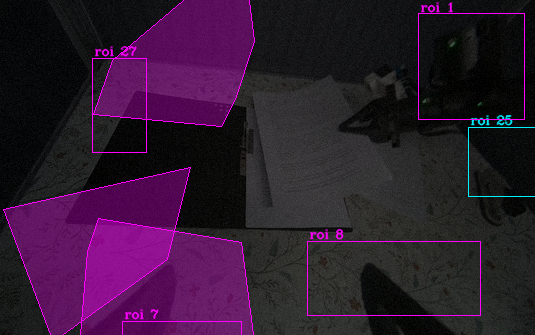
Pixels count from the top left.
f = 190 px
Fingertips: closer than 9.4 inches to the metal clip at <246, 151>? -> Nope
